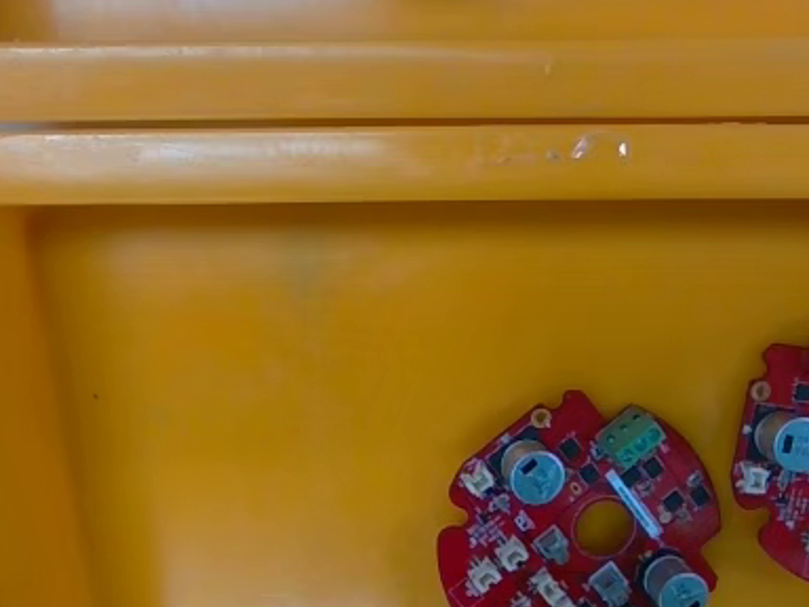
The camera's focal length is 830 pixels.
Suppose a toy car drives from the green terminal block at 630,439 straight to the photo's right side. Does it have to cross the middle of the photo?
No.
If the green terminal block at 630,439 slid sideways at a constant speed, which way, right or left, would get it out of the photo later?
Left.
